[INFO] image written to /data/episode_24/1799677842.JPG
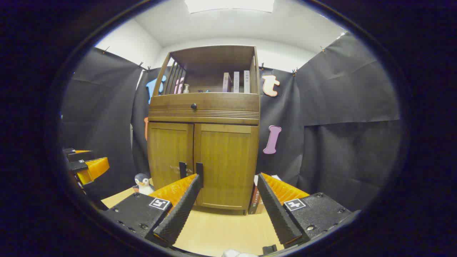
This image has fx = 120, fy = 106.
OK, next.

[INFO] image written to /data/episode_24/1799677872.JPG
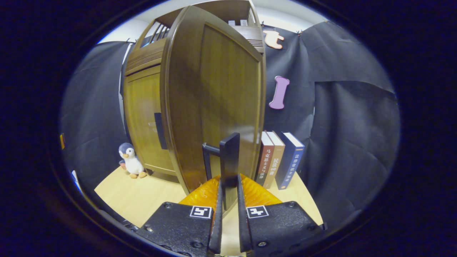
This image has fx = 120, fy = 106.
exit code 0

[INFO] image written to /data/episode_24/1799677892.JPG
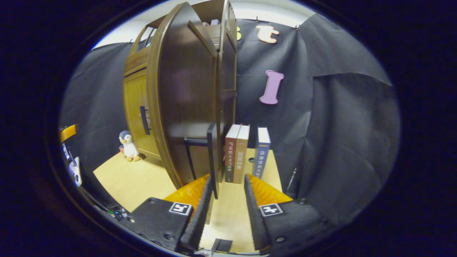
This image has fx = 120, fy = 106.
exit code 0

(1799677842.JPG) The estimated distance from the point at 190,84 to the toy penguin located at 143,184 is 845 mm.
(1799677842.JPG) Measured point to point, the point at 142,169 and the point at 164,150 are 726 mm apart.
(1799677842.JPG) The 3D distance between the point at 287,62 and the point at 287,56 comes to 139 mm.
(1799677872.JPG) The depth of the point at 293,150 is 394 mm.
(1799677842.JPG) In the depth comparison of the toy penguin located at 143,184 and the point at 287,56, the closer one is the toy penguin located at 143,184.
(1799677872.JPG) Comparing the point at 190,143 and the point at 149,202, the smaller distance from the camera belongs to the point at 190,143.
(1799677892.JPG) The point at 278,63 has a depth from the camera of 691 mm.
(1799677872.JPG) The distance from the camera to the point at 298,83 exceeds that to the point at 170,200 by 373 mm.
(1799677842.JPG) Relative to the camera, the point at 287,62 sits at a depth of 1049 mm.
